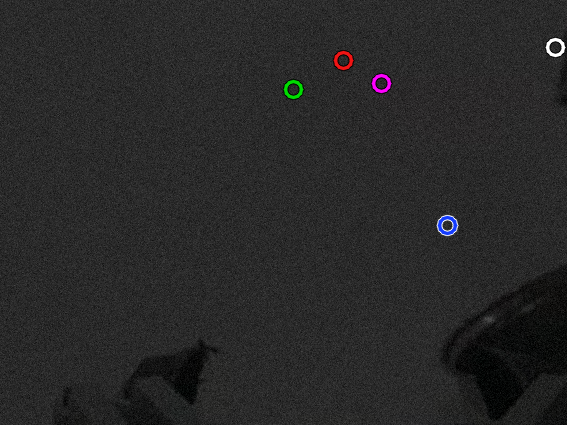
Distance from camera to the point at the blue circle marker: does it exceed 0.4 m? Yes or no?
yes
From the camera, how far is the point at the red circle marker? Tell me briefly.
About 0.710 m from the camera.
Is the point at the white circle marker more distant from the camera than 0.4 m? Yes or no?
yes
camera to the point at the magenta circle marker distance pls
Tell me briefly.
Estimated at 0.714 m.
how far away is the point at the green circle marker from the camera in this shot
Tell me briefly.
Depth: 0.699 m.
